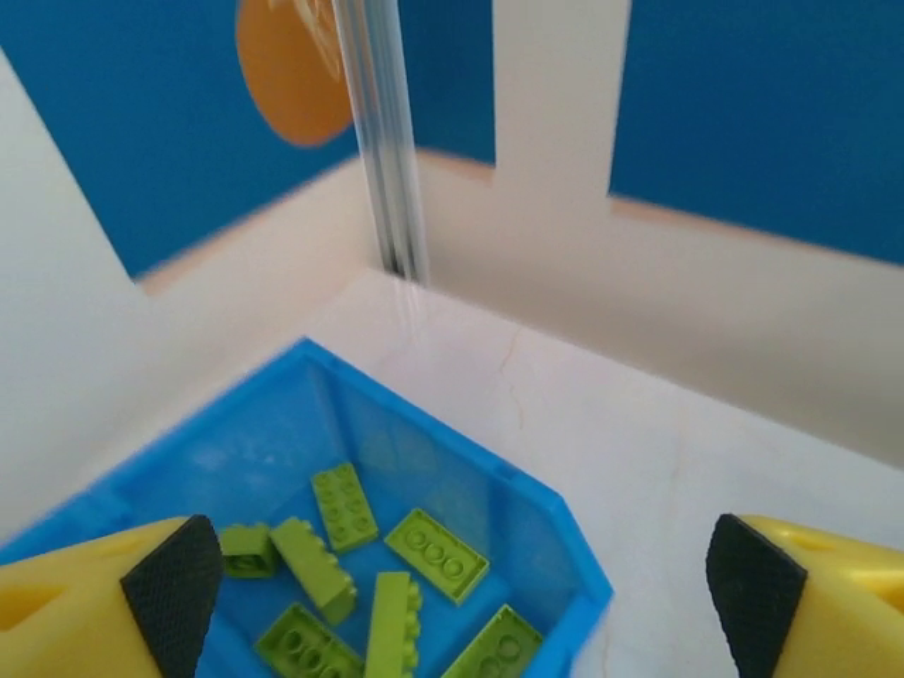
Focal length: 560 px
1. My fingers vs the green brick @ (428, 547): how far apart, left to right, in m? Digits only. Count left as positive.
+0.019
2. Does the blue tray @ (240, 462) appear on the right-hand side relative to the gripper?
no
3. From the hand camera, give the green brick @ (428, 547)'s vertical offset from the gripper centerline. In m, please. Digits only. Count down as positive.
+0.206
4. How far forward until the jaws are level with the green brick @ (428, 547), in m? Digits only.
0.196
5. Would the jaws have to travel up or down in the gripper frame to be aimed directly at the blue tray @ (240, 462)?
down
